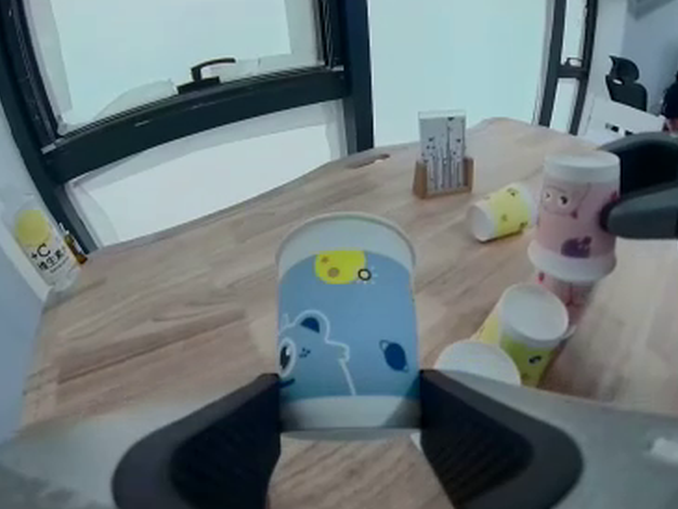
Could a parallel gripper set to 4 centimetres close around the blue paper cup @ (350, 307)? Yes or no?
no

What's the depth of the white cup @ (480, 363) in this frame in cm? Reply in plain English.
The range from the camera to the white cup @ (480, 363) is 15.6 centimetres.

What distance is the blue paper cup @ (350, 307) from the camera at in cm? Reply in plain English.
The blue paper cup @ (350, 307) sits 9.5 centimetres from the camera.

